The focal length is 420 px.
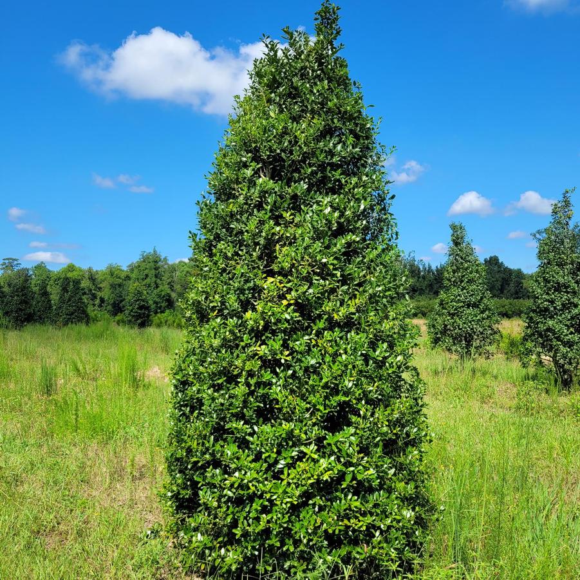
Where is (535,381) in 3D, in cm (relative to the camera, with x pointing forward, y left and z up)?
(1112, -645, -241)

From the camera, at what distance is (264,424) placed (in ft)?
10.9

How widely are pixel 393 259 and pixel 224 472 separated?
227cm

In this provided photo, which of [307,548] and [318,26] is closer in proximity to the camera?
[307,548]

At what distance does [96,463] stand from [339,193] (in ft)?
16.3

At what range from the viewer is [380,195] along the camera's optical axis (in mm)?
3826

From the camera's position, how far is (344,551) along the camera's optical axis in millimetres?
3086

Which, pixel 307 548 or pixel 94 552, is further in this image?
pixel 94 552

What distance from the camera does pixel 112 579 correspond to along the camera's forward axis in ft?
11.7

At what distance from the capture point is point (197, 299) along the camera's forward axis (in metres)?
3.69

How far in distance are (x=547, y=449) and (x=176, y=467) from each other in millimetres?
5671

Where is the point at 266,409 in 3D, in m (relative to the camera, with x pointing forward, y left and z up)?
(3.36, 0.19, -0.95)

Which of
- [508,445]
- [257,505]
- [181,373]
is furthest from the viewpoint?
[508,445]

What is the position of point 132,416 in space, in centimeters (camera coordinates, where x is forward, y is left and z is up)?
(735, 273, -220)

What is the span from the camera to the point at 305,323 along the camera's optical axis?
3355 millimetres

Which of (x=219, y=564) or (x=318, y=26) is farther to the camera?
(x=318, y=26)

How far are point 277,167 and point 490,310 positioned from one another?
42.6ft

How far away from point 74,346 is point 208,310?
9815 millimetres

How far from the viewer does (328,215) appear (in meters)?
3.49

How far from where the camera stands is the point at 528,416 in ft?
28.3

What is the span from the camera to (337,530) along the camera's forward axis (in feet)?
10.0

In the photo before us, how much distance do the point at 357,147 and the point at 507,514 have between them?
12.3 ft

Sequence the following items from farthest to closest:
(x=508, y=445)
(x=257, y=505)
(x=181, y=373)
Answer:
(x=508, y=445)
(x=181, y=373)
(x=257, y=505)
